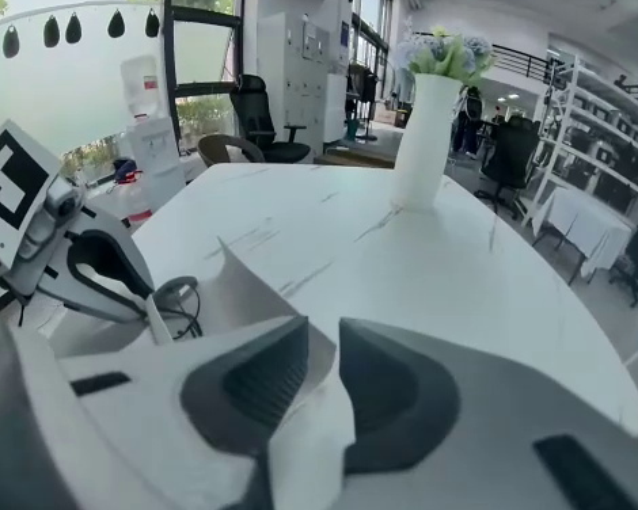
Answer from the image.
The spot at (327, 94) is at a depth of 92 in.
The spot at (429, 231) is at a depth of 12 in.
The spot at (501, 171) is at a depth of 68 in.
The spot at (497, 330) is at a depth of 7 in.
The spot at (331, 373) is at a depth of 6 in.
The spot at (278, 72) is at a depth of 64 in.
